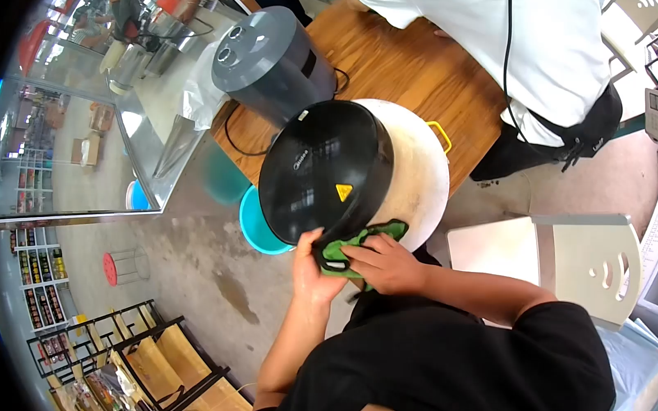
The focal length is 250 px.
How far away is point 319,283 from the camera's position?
1.169 ft

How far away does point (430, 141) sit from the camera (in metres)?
0.546

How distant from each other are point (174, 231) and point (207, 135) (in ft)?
4.450

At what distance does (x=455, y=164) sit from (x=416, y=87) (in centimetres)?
23.2

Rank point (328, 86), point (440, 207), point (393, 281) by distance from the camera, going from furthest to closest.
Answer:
point (328, 86), point (440, 207), point (393, 281)

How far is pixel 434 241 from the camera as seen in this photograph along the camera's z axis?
3.992 ft

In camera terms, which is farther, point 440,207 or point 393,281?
point 440,207

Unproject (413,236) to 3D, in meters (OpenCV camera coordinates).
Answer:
(0.193, 0.072, 0.552)

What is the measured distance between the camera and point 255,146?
74.1 centimetres

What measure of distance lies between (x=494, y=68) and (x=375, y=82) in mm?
351

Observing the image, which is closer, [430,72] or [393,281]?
[393,281]

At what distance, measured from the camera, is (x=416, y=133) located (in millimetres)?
558

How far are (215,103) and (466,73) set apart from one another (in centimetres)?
66.9

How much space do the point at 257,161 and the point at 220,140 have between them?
0.179m

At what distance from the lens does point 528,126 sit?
14.92 inches

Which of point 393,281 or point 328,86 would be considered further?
point 328,86

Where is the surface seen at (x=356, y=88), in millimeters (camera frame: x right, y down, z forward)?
(69, -324, 641)

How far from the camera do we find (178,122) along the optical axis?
0.765 meters

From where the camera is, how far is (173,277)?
1.716 meters

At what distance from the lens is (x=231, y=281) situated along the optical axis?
165.5 centimetres

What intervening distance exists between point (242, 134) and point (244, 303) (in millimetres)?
1292

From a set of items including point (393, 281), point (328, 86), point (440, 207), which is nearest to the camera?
point (393, 281)

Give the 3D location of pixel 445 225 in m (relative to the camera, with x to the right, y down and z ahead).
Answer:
(0.625, 0.110, 1.259)
